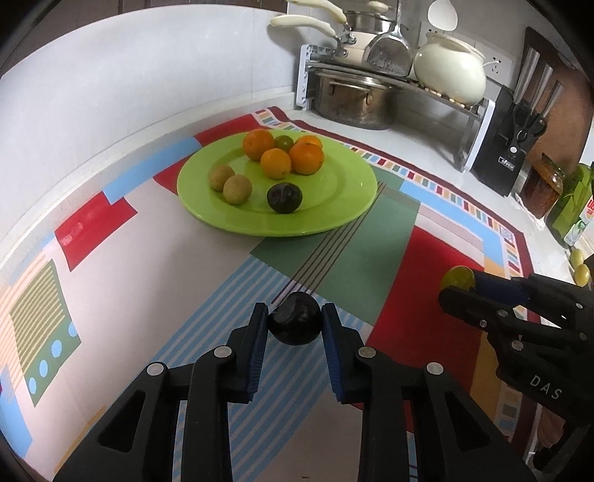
farthest of the dark wrinkly fruit near (295, 323) and the green plate near (334, 208): green plate
closest to lens, the surface at (153, 309) or the surface at (312, 413): surface at (312, 413)
the surface at (461, 192) range from camera (cm): 29.0
the surface at (447, 240) depth from viewpoint (cm): 21.1
the surface at (415, 118) range from camera (cm): 48.1
